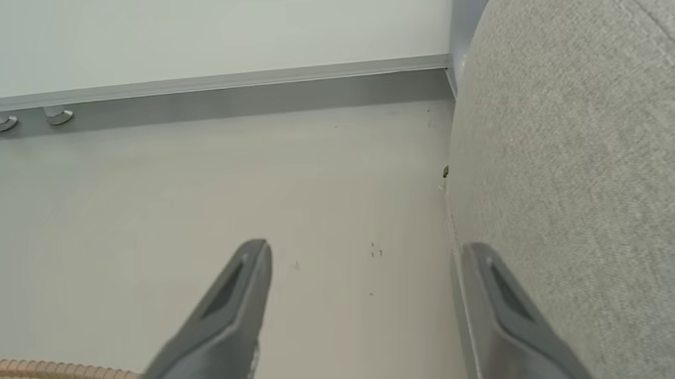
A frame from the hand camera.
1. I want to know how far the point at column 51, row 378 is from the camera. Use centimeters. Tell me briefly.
Its depth is about 27.5 centimeters.
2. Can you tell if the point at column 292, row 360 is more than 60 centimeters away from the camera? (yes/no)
no
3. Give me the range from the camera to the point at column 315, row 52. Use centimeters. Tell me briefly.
That's 60.2 centimeters.
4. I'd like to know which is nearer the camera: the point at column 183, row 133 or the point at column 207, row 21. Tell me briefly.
The point at column 207, row 21, by the look of it.
